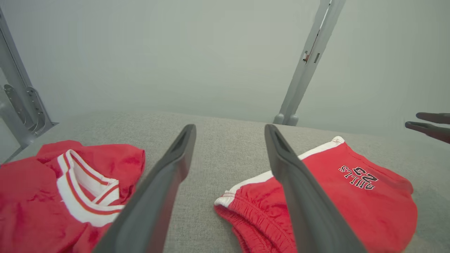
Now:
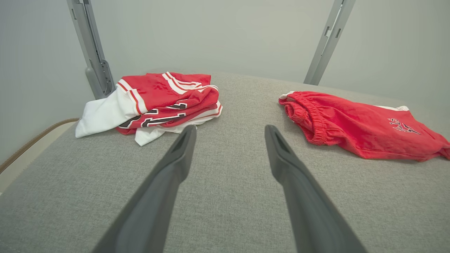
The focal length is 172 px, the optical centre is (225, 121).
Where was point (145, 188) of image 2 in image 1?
on the gripper
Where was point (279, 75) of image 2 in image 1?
[253, 103]
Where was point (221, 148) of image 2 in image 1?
out of view
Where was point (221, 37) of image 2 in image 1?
[182, 60]
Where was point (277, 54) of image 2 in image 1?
[249, 81]
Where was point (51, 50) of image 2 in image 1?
out of view
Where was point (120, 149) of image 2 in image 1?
out of view
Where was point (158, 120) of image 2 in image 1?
out of view
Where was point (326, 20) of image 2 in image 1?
[303, 44]
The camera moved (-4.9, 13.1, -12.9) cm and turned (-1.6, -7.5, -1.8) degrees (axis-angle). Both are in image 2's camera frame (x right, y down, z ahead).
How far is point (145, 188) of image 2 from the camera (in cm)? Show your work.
In image 1: it moves with the camera, so can't triangulate
Depth ≈ 6.4 cm
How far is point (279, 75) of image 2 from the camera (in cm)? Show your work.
In image 1: (253, 103)
Lens distortion: small
With the camera's turn undone = (253, 103) rotated by (1.6, 7.5, 1.8) degrees = (278, 99)
Shift in y = 99 - 75 = 24 px
Pixels from centre = 99 - 121 = -22 px
Depth = (focal length · move down - pixels from centre · move ahead) / shift = (172 · 13.1 - (-22) · (-12.9)) / 24 = (2253.2 - 283.8) / 24 = 1969.4 / 24 = 82.1 cm
